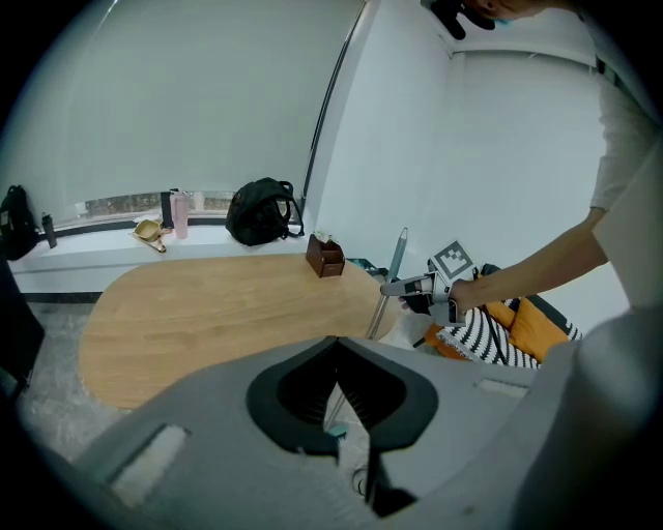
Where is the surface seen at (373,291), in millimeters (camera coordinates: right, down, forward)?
(154, 109, 595)

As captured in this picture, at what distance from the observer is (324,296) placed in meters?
0.501

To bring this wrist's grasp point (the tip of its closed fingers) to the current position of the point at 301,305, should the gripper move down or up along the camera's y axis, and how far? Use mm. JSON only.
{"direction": "down", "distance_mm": 70}

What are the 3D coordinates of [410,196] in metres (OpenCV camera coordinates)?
(0.693, -0.610, 1.272)

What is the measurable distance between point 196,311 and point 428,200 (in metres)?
1.761

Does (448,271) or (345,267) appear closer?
(448,271)

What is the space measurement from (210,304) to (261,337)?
0.172 m

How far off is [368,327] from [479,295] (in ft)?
0.961

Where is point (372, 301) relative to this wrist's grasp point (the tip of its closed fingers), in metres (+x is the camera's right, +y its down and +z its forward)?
(0.128, 0.083, 0.428)

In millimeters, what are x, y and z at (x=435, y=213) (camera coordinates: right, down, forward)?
(949, -466, 1281)

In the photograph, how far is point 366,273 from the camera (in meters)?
0.711

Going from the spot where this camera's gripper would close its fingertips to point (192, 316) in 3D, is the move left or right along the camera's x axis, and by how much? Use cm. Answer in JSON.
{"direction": "left", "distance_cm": 35.3}

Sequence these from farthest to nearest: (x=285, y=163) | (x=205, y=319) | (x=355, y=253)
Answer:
(x=355, y=253) > (x=285, y=163) > (x=205, y=319)

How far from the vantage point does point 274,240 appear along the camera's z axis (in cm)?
91.8

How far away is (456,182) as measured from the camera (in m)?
1.078

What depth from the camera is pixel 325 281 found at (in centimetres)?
57.8

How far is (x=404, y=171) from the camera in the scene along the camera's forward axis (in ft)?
3.571

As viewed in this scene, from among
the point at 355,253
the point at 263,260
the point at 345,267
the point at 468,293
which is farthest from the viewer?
the point at 355,253

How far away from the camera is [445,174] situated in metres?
1.134

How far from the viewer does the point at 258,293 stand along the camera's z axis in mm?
432

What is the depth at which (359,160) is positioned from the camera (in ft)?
2.892

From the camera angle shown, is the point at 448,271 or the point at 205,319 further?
the point at 205,319

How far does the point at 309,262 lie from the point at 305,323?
0.315 meters

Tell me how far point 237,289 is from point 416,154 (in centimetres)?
152.8

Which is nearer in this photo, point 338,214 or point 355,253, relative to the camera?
point 338,214

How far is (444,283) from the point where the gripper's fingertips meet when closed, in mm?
227

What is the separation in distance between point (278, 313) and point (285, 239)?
2.187ft
